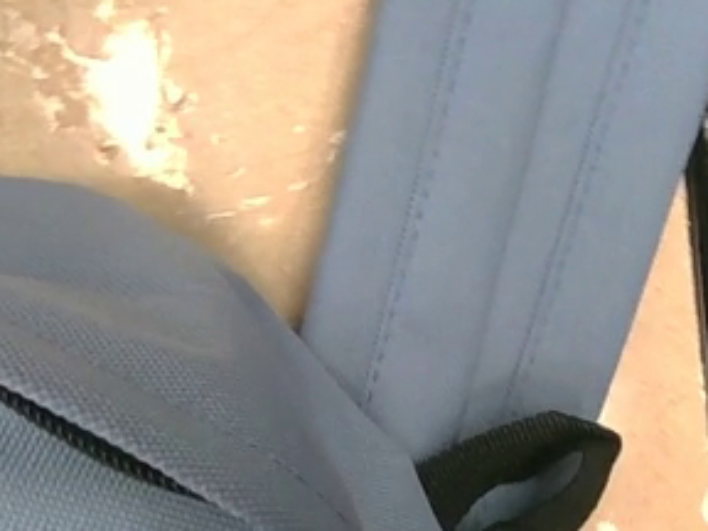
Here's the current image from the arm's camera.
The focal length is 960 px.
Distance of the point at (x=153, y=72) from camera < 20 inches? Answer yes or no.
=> Yes.
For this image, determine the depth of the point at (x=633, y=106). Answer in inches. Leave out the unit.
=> 9.7
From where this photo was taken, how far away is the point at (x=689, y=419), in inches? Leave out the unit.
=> 10.3
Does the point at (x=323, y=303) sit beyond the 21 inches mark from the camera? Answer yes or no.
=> No.
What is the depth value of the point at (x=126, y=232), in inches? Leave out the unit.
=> 8.5
